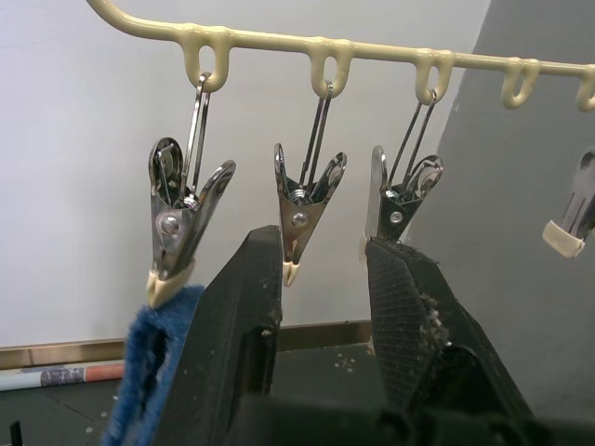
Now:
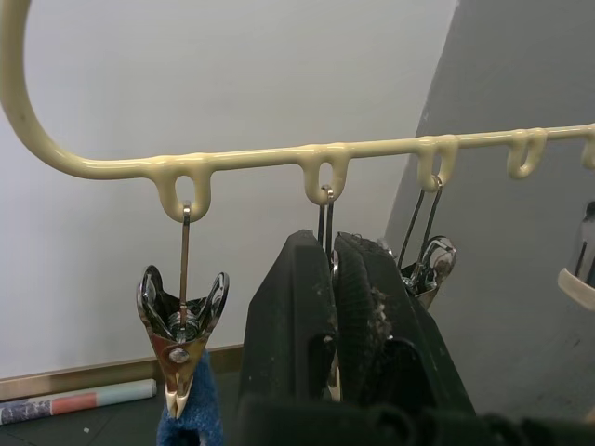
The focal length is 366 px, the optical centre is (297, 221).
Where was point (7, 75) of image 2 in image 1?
out of view
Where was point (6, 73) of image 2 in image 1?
out of view
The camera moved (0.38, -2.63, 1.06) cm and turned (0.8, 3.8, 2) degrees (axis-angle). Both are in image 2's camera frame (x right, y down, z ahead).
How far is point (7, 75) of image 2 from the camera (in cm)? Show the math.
Match in image 1: out of view, so can't triangulate
Estimated depth ≈ 8.8 cm
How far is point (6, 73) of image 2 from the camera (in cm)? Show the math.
Match in image 1: out of view, so can't triangulate
Estimated depth ≈ 8.9 cm
